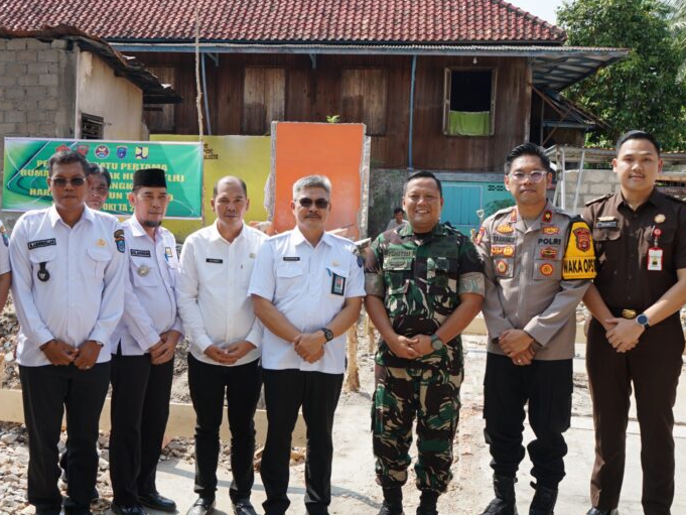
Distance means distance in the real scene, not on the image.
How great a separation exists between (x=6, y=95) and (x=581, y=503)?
374 inches

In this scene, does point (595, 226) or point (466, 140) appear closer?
point (595, 226)

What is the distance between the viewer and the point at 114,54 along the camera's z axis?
10457mm

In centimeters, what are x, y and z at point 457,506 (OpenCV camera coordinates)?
(65, 143, 429)

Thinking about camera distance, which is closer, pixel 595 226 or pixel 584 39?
pixel 595 226

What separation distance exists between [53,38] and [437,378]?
864 cm

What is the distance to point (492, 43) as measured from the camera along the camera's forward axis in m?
15.1

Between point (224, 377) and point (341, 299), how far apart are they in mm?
768

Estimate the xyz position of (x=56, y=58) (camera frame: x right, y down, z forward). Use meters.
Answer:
(-4.12, -2.86, 10.09)

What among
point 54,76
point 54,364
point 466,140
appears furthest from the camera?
point 466,140

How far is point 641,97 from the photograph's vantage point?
17448 mm

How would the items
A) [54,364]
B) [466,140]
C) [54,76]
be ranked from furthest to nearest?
[466,140] > [54,76] > [54,364]

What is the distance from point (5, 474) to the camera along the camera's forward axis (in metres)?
4.45

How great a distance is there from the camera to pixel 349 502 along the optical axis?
4375 millimetres

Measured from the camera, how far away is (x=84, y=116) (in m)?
10.5

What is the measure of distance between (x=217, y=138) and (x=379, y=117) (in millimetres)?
3780

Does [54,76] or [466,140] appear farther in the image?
[466,140]

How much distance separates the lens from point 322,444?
3745mm

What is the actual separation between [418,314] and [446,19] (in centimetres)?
1361

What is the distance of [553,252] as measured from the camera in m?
3.75

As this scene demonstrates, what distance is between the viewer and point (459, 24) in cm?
1582

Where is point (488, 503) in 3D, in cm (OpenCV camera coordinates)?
(83, 141, 429)

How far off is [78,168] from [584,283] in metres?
2.62
